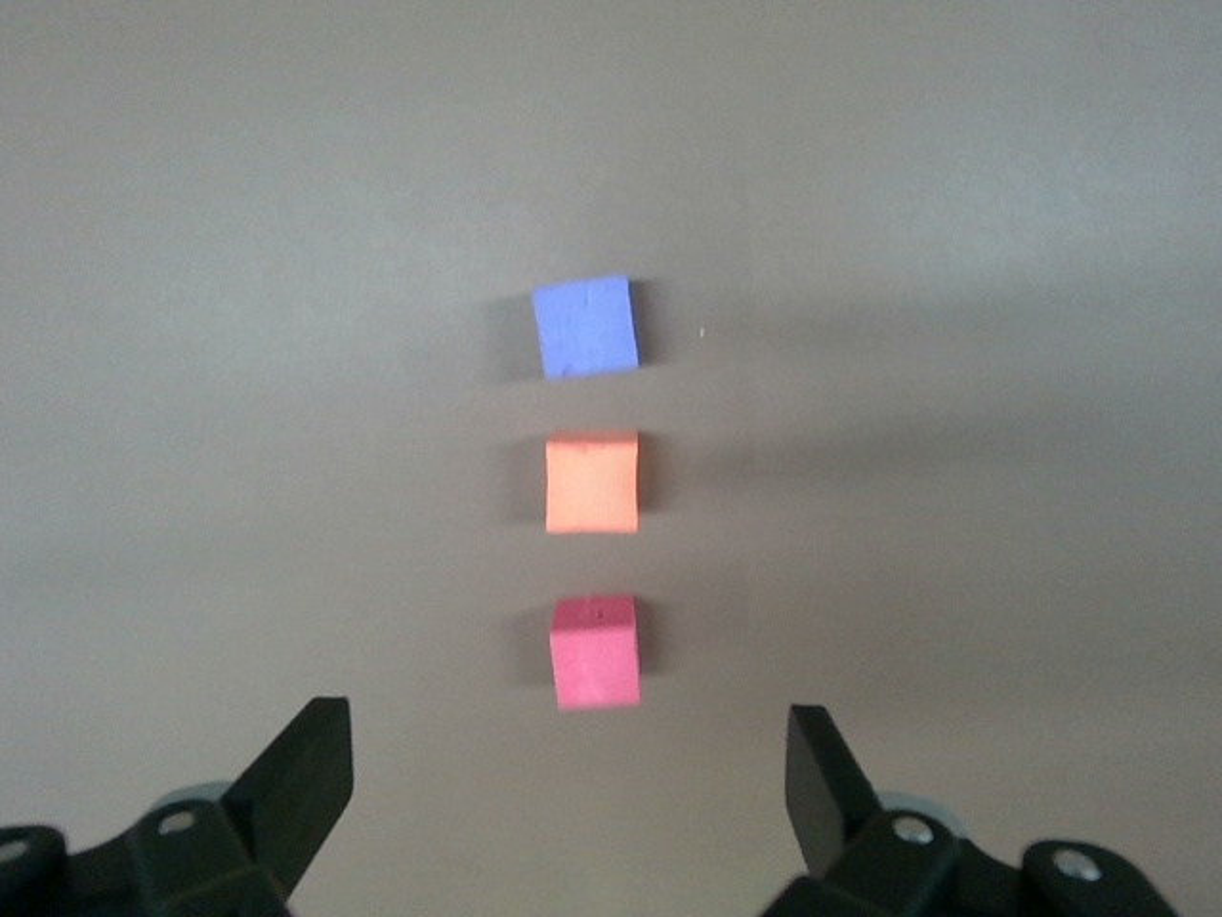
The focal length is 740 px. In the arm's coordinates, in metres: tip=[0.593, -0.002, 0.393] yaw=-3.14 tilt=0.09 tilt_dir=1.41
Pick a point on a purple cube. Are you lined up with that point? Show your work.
Purple cube: pixel (583, 325)
Where the gripper would land: (609, 469)
Error right in the picture ≈ -0.015 m
Error up in the picture ≈ 0.095 m
Picture right, in the arm's axes = (cos(yaw), sin(yaw)) = (cos(-3.14), sin(-3.14)) = (-1.000, -0.002)
Picture up, in the arm's axes = (-sin(yaw), cos(yaw)) = (0.002, -1.000)
Move = error right × picture right + error up × picture up = -0.015 × (-1.000, -0.002) + 0.095 × (0.002, -1.000) = (0.015, -0.095) m
Goal = tip + move = (0.593, -0.002) + (0.015, -0.095) = (0.608, -0.097) m
Distance to move = √(0.015² + (-0.095)²) = 0.096 m
Lined up (within 0.02 m)? 0.096 ≥ 0.02, so no
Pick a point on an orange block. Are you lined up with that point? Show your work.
Orange block: pixel (590, 484)
Where the gripper would land: (609, 469)
Error right in the picture ≈ -0.013 m
Error up in the picture ≈ -0.010 m
Picture right, in the arm's axes = (cos(yaw), sin(yaw)) = (cos(-3.14), sin(-3.14)) = (-1.000, -0.002)
Picture up, in the arm's axes = (-sin(yaw), cos(yaw)) = (0.002, -1.000)
Move = error right × picture right + error up × picture up = -0.013 × (-1.000, -0.002) + (-0.010) × (0.002, -1.000) = (0.013, 0.010) m
Goal = tip + move = (0.593, -0.002) + (0.013, 0.010) = (0.606, 0.008) m
Distance to move = √(0.013² + 0.010²) = 0.016 m
Lined up (within 0.02 m)? 0.016 < 0.02, so yes
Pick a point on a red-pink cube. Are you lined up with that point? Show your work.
Red-pink cube: pixel (594, 654)
Where the gripper would land: (609, 469)
Error right in the picture ≈ -0.013 m
Error up in the picture ≈ -0.133 m
Picture right, in the arm's axes = (cos(yaw), sin(yaw)) = (cos(-3.14), sin(-3.14)) = (-1.000, -0.002)
Picture up, in the arm's axes = (-sin(yaw), cos(yaw)) = (0.002, -1.000)
Move = error right × picture right + error up × picture up = -0.013 × (-1.000, -0.002) + (-0.133) × (0.002, -1.000) = (0.013, 0.133) m
Goal = tip + move = (0.593, -0.002) + (0.013, 0.133) = (0.606, 0.131) m
Distance to move = √(0.013² + 0.133²) = 0.134 m
Lined up (within 0.02 m)? 0.134 ≥ 0.02, so no
